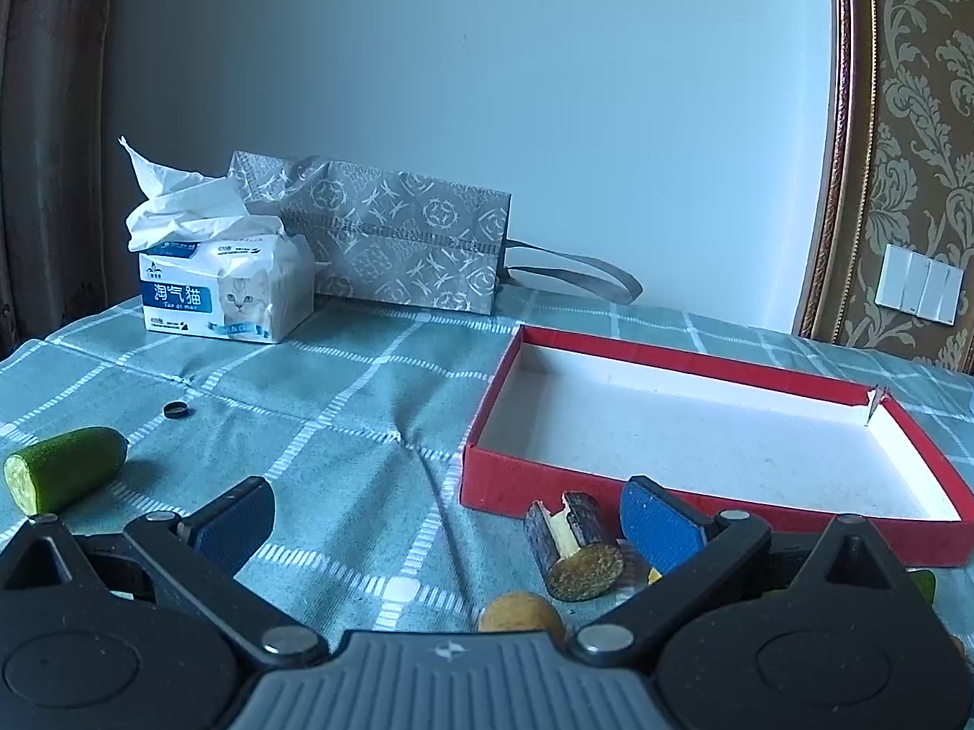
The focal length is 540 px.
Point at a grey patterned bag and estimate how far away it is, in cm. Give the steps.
Location: (398, 248)
Edges: (368, 299), (391, 172)
Size in pixels = √((391 - 368)² + (299 - 172)²) = 129 px
Actual size ≈ 12.2 cm
Depth = focal length × actual size / size in pixels = 540 × 12.2 / 129 = 51.1 cm
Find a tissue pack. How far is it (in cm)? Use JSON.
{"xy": [225, 291], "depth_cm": 39.2}
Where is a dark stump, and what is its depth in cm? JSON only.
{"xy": [574, 546], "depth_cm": 19.0}
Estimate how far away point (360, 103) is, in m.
0.765
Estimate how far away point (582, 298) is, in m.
0.615
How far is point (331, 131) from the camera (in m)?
0.789
